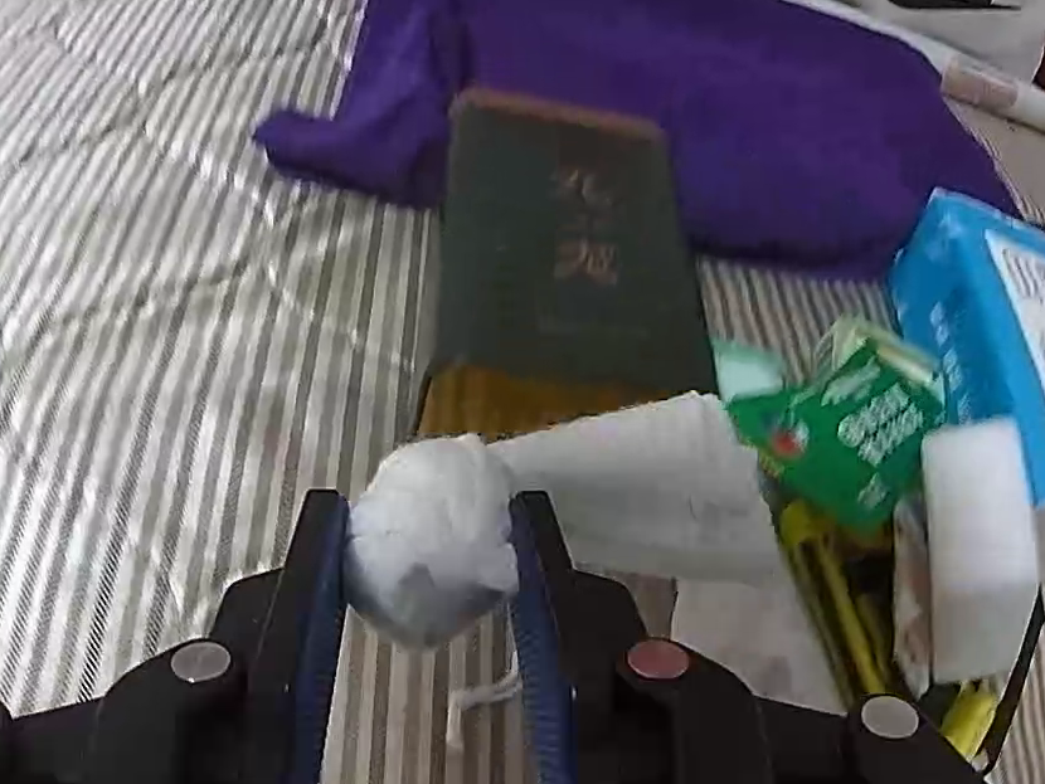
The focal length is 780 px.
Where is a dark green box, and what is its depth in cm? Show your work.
Pixel: (555, 263)
Edge pixels: (439, 263), (701, 294)
Span in the image = √((701 - 439)² + (294 - 263)²) = 264 px
Actual span ≈ 7.5 cm
Distance from the camera = focal length × actual span / span in the image = 780 × 7.5 / 264 = 22.2 cm
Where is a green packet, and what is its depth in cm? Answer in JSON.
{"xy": [845, 433], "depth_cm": 20.4}
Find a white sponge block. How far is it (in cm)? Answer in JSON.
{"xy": [978, 515], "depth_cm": 15.8}
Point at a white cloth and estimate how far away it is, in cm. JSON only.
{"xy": [599, 488], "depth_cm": 13.4}
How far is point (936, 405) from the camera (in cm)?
24.1
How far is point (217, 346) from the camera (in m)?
0.25
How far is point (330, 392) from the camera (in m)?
0.25
